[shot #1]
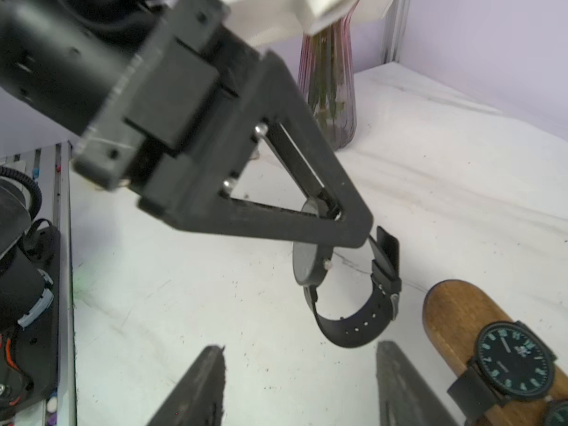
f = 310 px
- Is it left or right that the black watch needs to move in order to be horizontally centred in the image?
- left
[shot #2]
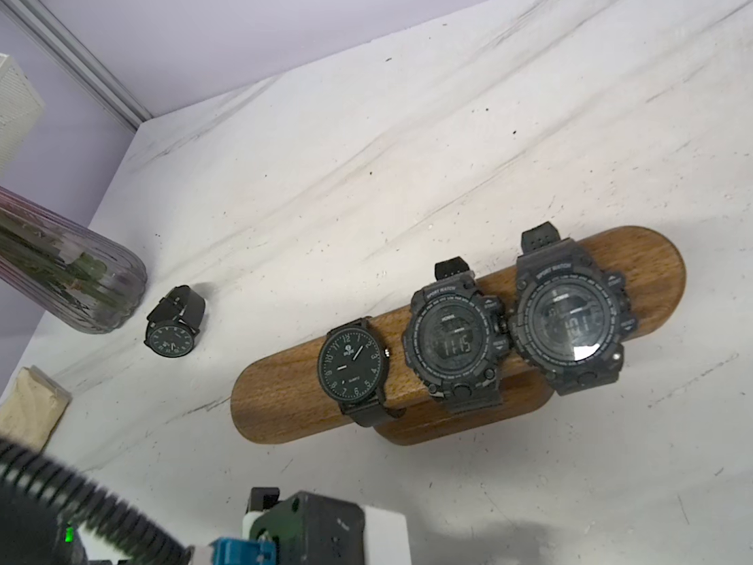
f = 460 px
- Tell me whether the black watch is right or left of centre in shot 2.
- right
